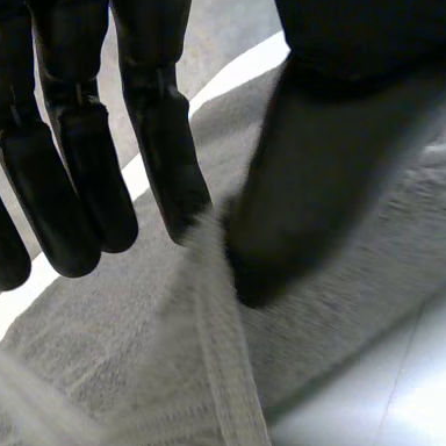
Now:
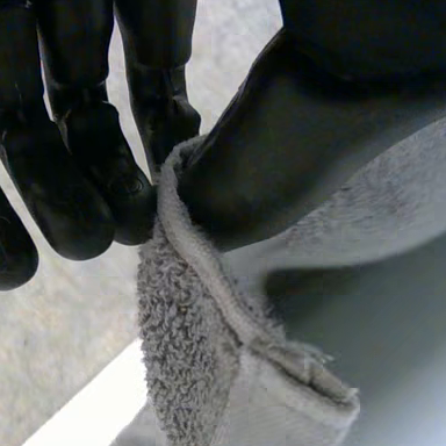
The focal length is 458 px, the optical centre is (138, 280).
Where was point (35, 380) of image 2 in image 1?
out of view
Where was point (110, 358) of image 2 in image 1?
out of view
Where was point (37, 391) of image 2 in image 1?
out of view
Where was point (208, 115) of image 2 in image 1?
hidden
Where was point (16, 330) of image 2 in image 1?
out of view
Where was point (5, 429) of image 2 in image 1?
out of view
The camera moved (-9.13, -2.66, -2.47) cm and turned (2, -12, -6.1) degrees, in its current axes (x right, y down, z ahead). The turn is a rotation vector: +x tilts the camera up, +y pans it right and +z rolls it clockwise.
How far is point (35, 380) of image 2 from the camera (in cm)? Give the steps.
Match in image 1: out of view, so can't triangulate
Depth by eye ≈ 60.1 cm
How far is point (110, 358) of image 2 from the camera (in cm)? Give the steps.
Match in image 1: out of view, so can't triangulate
Depth by eye ≈ 64.5 cm
